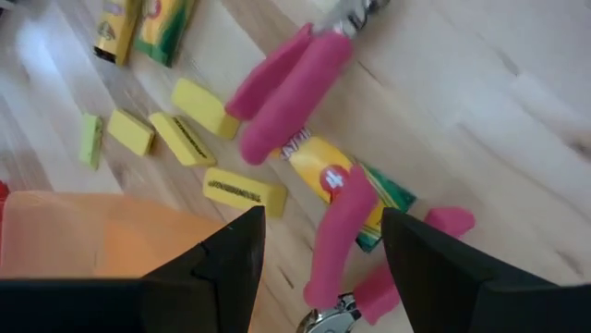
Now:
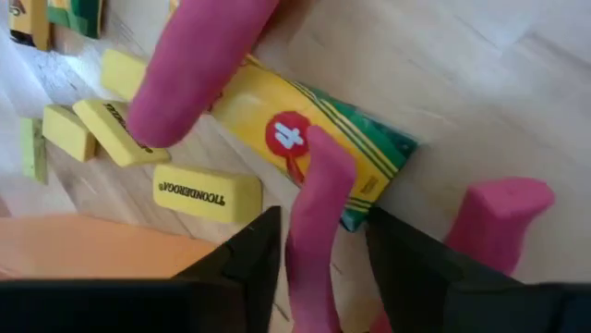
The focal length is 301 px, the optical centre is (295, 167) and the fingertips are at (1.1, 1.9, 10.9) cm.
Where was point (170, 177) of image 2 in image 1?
[219, 177]
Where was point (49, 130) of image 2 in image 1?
[115, 129]
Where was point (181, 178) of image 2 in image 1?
[229, 179]
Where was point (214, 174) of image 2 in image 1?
[255, 180]
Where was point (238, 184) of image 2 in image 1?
[272, 190]
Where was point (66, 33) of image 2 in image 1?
[141, 58]
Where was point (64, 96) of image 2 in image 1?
[129, 104]
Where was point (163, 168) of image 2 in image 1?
[215, 171]
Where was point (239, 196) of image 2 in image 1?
[271, 198]
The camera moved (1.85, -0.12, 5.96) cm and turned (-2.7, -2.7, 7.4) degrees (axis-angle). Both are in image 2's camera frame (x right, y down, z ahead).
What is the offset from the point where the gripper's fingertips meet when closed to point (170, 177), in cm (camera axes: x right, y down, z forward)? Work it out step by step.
In image 1: (219, 177)
Lens distortion: small
Without the rotation = (219, 177) rotated by (2.7, 2.7, -7.4) degrees = (235, 172)
Shift in x = 235 - 170 = 65 px
Pixels from centre = 235 - 295 = -60 px
Depth = (focal length * move right - pixels from centre * move ahead) / shift = (301 * 1.85 - (-60) * 5.96) / 65 = (556.85 - (-357.6)) / 65 = 914.45 / 65 = 14.1 cm
Right of the camera = (x - centre x) * depth / focal length = (170 - 295) * 14.1 / 301 = -5.9 cm
Down from the camera = (y - centre y) * depth / focal length = (177 - 167) * 14.1 / 301 = 0.5 cm
From the fingertips = (right, down, depth) - fingertips = (-5.9, 0.5, 14.1) - (1.1, 1.9, 10.9) = (-7.0, -1.4, 3.2) cm
Between the fingers? no
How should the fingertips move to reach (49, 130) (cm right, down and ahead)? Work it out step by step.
In image 1: (115, 129)
Lens distortion: small
Without the rotation = (115, 129) rotated by (2.7, 2.7, -7.4) degrees = (129, 138)
Shift in x = 129 - 49 = 80 px
Pixels from centre = 129 - 295 = -166 px
Depth = (focal length * move right - pixels from centre * move ahead) / shift = (301 * 1.85 - (-166) * 5.96) / 80 = (556.85 - (-989.36)) / 80 = 1546.21 / 80 = 19.3 cm
Right of the camera ≈ -16.0 cm
Down from the camera ≈ -2.4 cm
From the fingertips = (right, down, depth) - fingertips = (-16.0, -2.4, 19.3) - (1.1, 1.9, 10.9) = (-17.1, -4.3, 8.4) cm
Between the fingers? no
